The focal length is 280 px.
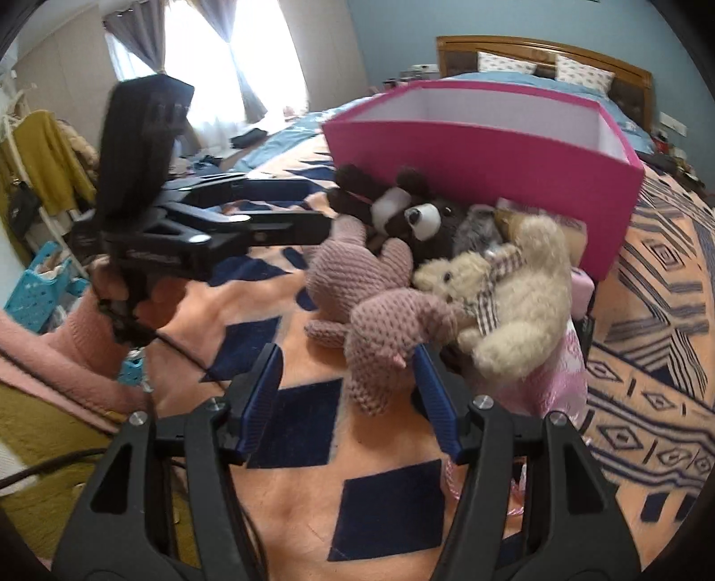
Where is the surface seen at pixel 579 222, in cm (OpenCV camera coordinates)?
(16.5, -4.1, 13.8)

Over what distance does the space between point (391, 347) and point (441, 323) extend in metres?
0.026

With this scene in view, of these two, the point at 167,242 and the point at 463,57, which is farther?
the point at 463,57

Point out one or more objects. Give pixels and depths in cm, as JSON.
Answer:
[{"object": "cream bear", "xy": [513, 290], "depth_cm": 10.4}, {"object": "pink knitted plush", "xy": [379, 303], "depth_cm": 13.4}]

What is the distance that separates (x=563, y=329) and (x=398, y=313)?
0.256 feet

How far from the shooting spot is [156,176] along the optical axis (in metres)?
0.124

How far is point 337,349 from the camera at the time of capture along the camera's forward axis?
0.621 feet

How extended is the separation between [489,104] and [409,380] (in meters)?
0.394

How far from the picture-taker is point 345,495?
116mm

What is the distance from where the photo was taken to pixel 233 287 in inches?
10.42

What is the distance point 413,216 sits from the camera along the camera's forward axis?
7.18 inches

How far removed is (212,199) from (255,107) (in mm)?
2636

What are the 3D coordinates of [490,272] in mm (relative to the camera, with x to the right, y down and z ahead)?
(71, -4, 122)

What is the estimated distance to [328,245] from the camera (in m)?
0.193

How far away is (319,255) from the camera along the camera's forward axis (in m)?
0.192

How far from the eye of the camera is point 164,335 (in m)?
0.236

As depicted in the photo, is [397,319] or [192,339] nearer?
[397,319]
